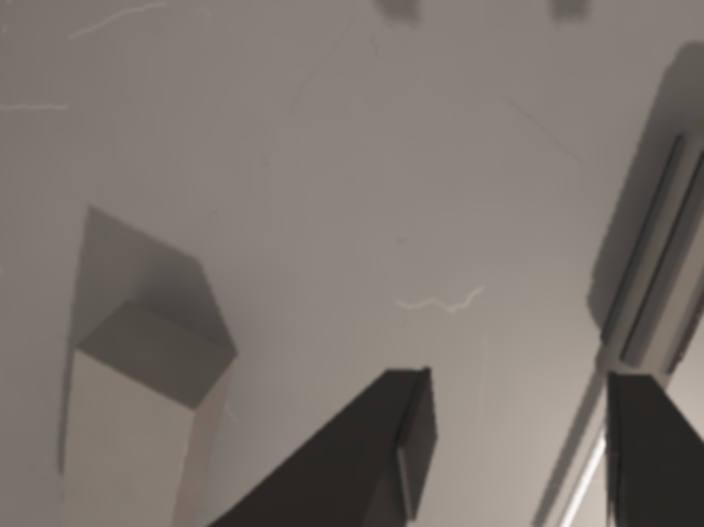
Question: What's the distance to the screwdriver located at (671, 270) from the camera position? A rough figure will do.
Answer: 157 millimeters

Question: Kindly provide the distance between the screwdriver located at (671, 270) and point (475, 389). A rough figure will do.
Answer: 69 millimeters

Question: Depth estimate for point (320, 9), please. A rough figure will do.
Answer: 178 millimeters

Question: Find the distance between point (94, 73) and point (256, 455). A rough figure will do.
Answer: 121 millimeters

